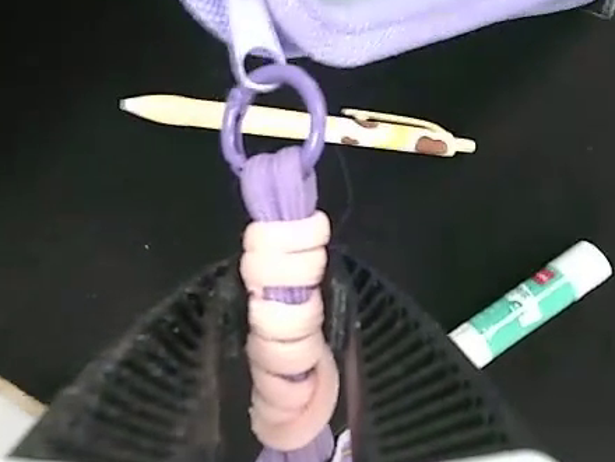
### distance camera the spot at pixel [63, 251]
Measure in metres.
0.25m.

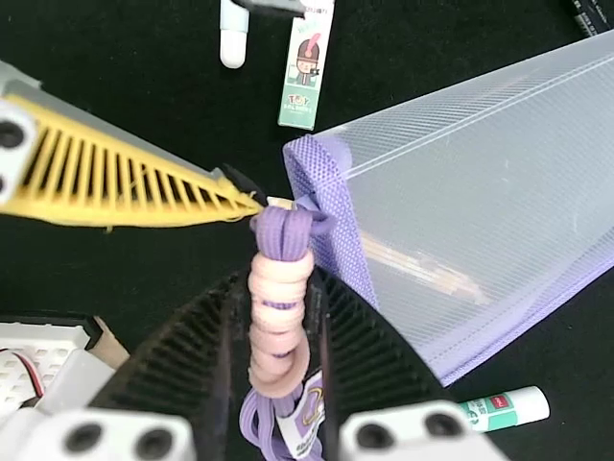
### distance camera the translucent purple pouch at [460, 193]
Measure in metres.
0.24m.

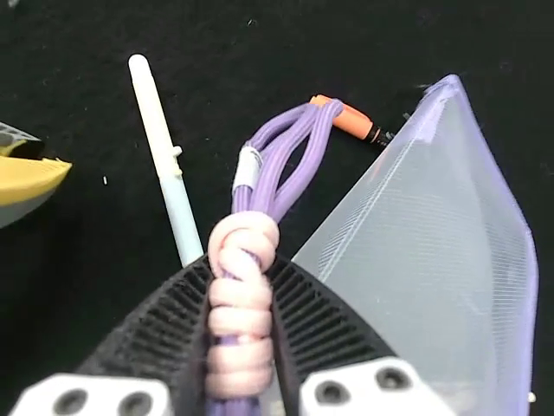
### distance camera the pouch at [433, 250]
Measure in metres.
0.19m.

